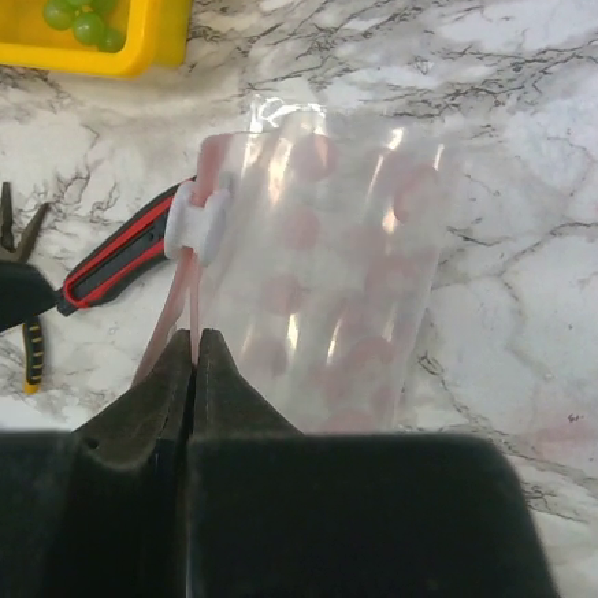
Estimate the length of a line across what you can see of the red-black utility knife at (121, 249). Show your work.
Real span ≈ 3.2 cm
Edge pixels: (110, 236), (142, 273)
Apparent span = √((142 − 110)² + (273 − 236)²) = 49 px
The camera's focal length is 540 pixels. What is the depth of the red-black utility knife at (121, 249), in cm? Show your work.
Depth = focal length × real span / apparent span = 540 × 3.2 / 49 = 35.3 cm
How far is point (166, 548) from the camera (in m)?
0.06
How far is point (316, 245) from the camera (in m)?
0.29
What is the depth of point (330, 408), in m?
0.30
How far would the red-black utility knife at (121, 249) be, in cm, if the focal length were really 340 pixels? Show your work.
Depth = focal length × real span / apparent span = 340 × 3.2 / 49 = 22.2 cm
